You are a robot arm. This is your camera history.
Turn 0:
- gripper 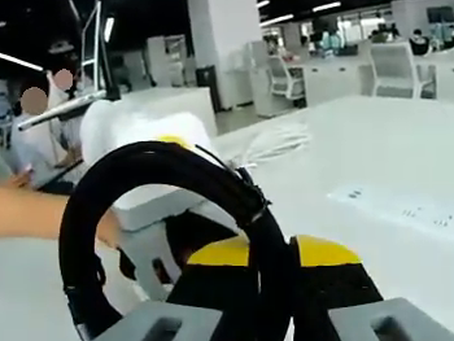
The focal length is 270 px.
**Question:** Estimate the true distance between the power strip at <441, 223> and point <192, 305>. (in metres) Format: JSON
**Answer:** {"answer_m": 0.293}

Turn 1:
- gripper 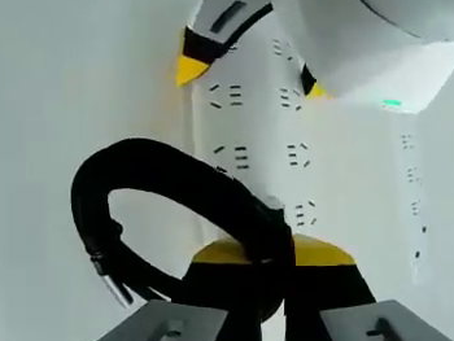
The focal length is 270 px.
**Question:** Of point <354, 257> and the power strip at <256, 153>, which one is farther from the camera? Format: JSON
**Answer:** {"answer": "point <354, 257>"}

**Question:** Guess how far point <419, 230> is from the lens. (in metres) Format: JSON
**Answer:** {"answer_m": 0.294}

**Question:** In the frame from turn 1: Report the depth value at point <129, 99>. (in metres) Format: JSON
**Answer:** {"answer_m": 0.204}

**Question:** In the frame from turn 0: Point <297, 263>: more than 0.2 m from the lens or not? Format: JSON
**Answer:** {"answer": false}

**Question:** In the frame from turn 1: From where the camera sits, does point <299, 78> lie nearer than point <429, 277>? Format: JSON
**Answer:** {"answer": true}

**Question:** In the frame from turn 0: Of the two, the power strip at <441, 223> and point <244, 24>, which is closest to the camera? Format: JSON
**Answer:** {"answer": "power strip at <441, 223>"}

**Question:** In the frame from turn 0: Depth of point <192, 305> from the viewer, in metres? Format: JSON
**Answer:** {"answer_m": 0.073}

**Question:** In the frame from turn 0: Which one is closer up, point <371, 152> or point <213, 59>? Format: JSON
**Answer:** {"answer": "point <371, 152>"}

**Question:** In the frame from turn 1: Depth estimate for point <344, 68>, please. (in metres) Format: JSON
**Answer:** {"answer_m": 0.073}

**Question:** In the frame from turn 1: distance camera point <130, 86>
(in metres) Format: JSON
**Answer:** {"answer_m": 0.205}

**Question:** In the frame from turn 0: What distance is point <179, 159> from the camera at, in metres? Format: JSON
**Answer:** {"answer_m": 0.090}

